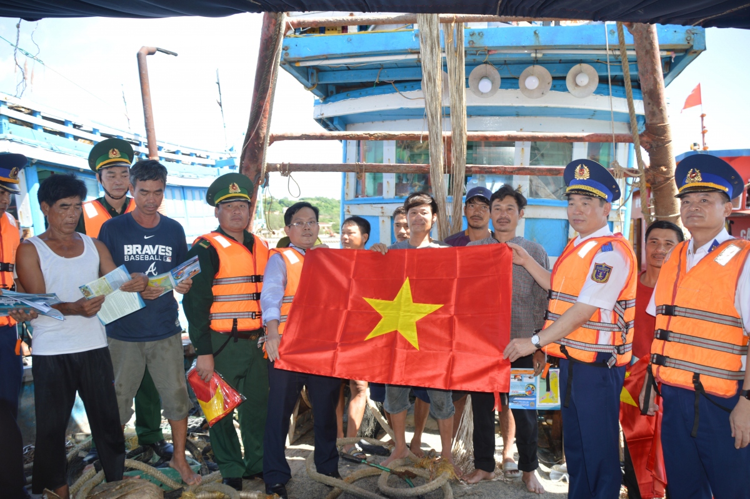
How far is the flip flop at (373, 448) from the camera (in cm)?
440.6
